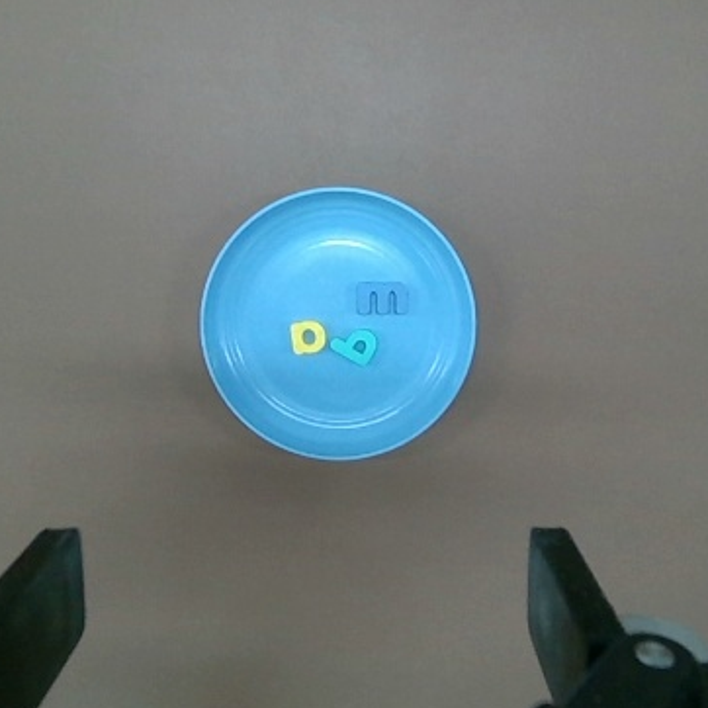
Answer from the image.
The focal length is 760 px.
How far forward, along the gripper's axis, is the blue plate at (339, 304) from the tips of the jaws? 40 centimetres.
